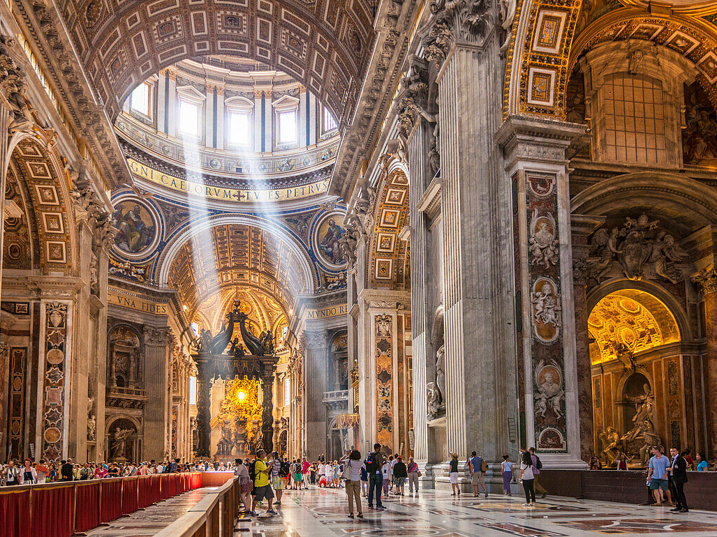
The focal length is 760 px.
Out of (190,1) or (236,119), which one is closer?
(190,1)

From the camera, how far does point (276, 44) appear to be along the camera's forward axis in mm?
25899

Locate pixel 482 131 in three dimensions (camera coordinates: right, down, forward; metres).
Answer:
(2.07, -2.29, 12.71)

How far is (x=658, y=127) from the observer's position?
15585 mm

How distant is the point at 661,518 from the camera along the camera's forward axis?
7695mm

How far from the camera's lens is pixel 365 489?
16424 mm

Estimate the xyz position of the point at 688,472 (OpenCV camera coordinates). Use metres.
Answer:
(4.01, 2.48, 9.29)

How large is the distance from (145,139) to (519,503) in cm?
3046

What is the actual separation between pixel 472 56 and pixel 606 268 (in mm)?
5283

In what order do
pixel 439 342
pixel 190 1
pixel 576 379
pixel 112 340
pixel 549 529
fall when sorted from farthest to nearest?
pixel 112 340 → pixel 190 1 → pixel 439 342 → pixel 576 379 → pixel 549 529

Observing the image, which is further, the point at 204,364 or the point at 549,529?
the point at 204,364

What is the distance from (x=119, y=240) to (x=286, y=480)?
57.5 feet

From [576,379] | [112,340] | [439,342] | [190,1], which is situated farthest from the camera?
[112,340]

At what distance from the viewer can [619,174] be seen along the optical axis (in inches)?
589

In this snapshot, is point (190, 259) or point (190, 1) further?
point (190, 259)

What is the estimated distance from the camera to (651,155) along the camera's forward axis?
15.5 metres

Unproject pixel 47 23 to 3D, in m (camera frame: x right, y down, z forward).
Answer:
(-6.80, -5.37, 16.61)

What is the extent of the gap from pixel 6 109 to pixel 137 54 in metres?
10.4

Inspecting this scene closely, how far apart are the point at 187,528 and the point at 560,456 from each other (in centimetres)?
962

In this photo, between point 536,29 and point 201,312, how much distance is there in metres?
46.3

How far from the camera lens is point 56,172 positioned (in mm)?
18919

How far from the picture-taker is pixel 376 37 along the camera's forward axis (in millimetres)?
19911

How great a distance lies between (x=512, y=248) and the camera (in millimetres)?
12053
